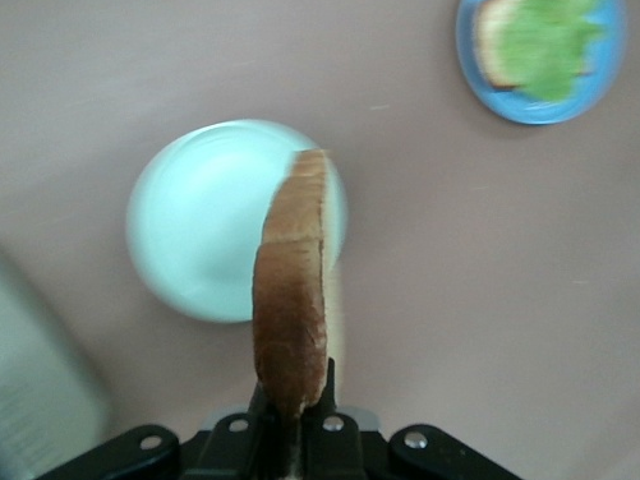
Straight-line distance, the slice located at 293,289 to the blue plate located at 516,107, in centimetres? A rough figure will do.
Approx. 49 cm.

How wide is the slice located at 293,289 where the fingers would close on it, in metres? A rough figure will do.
Approx. 0.02 m.

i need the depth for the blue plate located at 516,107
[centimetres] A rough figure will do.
Approx. 55 cm.

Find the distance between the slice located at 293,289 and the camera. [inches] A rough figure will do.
Approx. 5 in.

